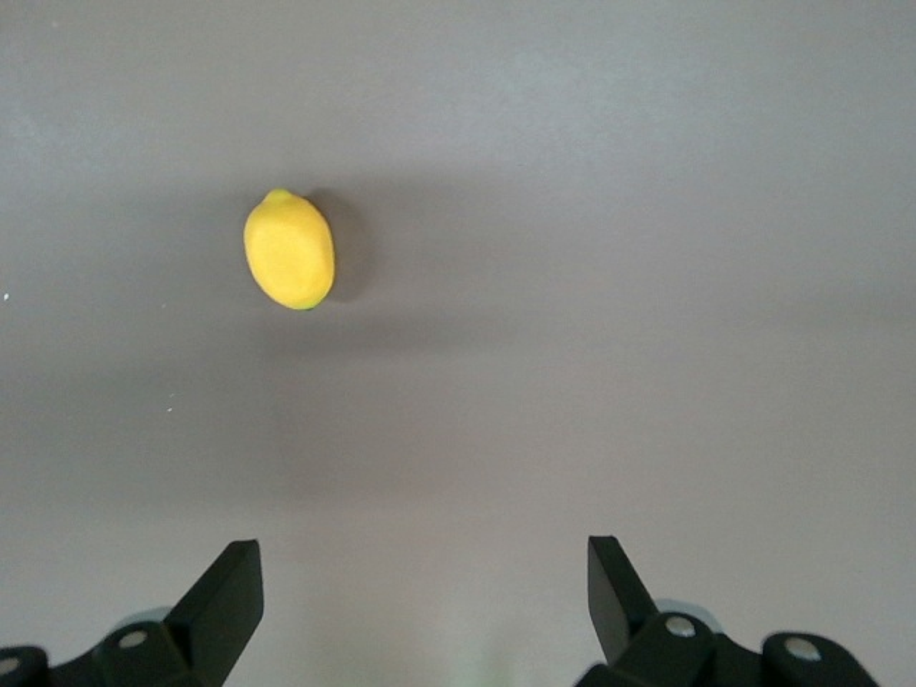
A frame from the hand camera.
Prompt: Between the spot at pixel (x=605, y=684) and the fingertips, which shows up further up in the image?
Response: The fingertips are further up in the image.

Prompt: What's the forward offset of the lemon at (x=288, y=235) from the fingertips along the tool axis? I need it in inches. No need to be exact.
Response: 10 in or so.

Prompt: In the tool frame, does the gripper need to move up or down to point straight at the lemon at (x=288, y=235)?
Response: It's up in the gripper's frame.

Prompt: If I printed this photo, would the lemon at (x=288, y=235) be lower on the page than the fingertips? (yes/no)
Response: No.

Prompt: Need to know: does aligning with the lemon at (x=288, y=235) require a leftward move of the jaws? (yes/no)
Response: Yes

